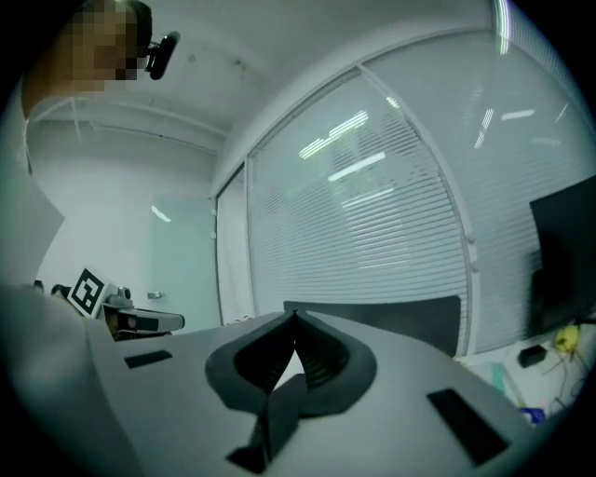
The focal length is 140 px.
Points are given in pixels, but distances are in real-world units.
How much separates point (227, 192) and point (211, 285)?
48.59 inches

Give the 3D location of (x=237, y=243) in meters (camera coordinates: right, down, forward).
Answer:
(-0.820, 0.043, 1.792)

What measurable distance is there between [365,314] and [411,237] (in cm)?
33.6

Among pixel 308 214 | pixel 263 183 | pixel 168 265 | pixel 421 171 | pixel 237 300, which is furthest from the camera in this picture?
pixel 237 300

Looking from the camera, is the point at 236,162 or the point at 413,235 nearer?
the point at 413,235

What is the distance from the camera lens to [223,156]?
5.659ft

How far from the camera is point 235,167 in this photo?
139.0cm

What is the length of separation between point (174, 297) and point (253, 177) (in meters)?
1.600

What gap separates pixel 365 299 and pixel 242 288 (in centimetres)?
178.1

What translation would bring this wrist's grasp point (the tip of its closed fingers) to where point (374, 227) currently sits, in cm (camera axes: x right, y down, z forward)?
(31.4, -10.4, 41.6)

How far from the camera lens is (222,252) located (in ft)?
5.670

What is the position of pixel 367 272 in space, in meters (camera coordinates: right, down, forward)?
(0.280, 0.130, 0.530)

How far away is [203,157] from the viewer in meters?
1.865

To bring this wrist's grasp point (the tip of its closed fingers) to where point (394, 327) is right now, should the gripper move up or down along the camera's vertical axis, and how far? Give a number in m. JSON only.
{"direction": "down", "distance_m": 0.258}

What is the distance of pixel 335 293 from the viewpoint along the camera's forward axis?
0.608 metres

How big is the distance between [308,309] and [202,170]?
245.2cm

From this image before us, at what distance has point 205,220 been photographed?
165.9cm

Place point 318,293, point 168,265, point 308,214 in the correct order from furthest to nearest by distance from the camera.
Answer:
point 168,265
point 308,214
point 318,293

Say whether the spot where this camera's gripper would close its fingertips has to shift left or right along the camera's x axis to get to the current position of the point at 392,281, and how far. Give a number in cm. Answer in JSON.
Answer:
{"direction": "right", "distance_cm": 36.3}

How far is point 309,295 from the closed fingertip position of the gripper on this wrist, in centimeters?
63.9

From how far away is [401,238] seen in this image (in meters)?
0.454

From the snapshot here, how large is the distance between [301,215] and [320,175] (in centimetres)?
24.3

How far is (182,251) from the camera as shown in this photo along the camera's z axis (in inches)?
55.49

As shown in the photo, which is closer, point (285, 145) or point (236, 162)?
point (285, 145)

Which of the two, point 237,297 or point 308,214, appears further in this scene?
point 237,297

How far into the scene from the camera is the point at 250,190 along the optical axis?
45.82 inches

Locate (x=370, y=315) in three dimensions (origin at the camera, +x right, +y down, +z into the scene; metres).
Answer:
(0.272, 0.283, 0.461)
